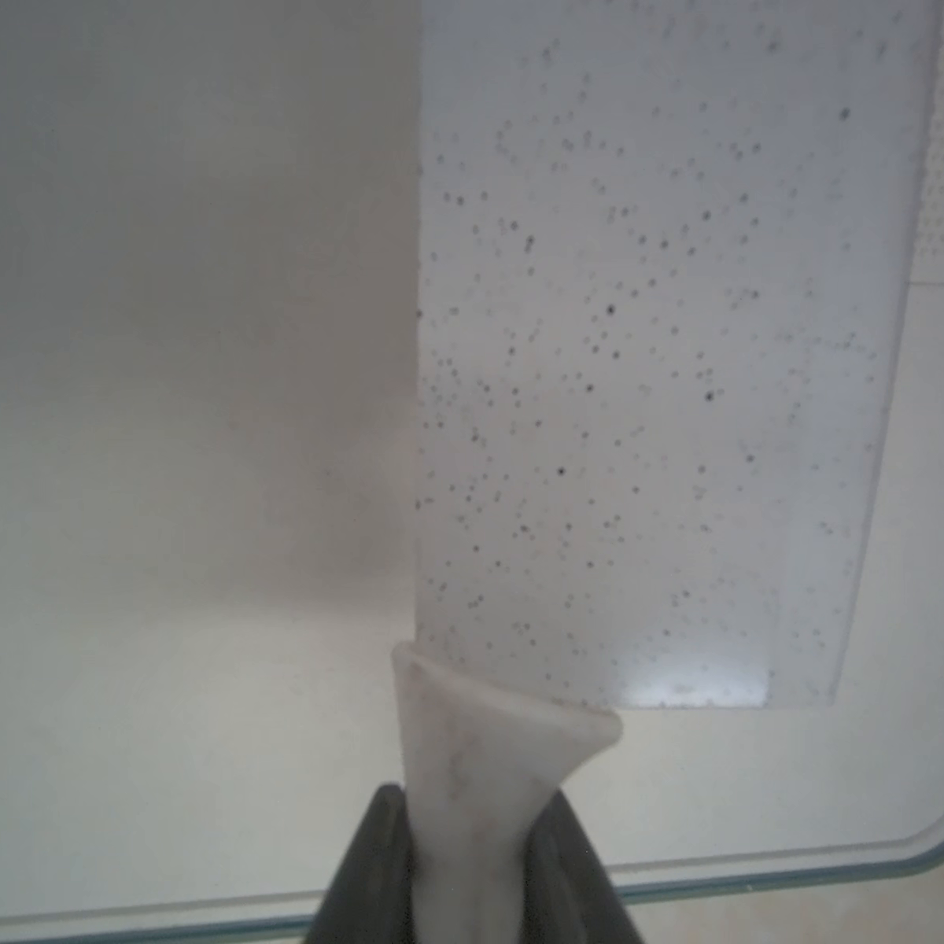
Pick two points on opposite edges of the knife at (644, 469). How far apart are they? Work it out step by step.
Physical size ≈ 7.2 cm
Edges: (419, 460), (875, 480)
Size in the image = sqrt((875 - 419)^2 + (480 - 460)^2) = 456 px
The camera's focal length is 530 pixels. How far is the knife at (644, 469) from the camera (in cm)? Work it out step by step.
Distance = focal length * physical size / size in the image = 530 * 7.2 / 456 = 8.4 cm
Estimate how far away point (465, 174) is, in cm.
7.8
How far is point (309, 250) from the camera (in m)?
0.134
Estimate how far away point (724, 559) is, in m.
0.085
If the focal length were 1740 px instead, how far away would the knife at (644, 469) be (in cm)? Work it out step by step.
Distance = focal length * physical size / size in the image = 1740 * 7.2 / 456 = 27.5 cm
